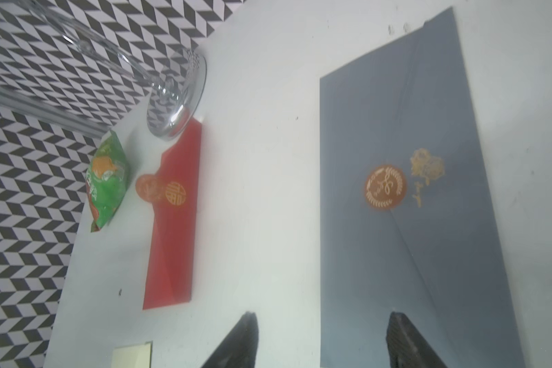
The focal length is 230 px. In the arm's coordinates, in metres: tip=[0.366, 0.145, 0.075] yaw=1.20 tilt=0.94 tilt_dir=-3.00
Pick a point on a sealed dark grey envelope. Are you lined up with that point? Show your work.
Sealed dark grey envelope: at (408, 191)
Where the gripper would land if lowered straight down: (365, 306)
Gap right in the picture ≈ 0.034 m
Gap up in the picture ≈ 0.065 m
Picture right, in the arm's axes = (cos(yaw), sin(yaw)) = (cos(1.20), sin(1.20)) = (0.362, 0.932)
Picture up, in the arm's axes = (-sin(yaw), cos(yaw)) = (-0.932, 0.362)
Move = gap right · picture right + gap up · picture up = 0.034 · (0.362, 0.932) + 0.065 · (-0.932, 0.362) = (-0.048, 0.055) m
New position = tip + move = (0.366, 0.145) + (-0.048, 0.055) = (0.318, 0.200) m
Length of the move = √((-0.048)² + 0.055²) = 0.073 m
Lined up (within 0.02 m)? 0.073 ≥ 0.02, so no
